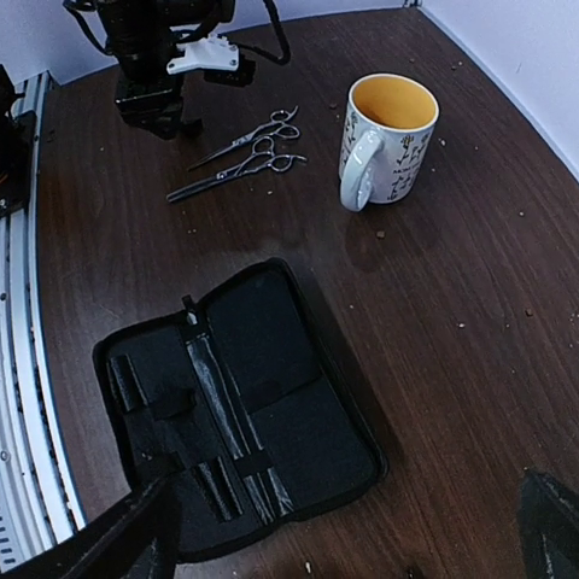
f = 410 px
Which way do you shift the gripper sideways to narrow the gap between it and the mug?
Right

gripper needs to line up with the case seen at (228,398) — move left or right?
Left

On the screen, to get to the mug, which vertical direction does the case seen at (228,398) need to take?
Up

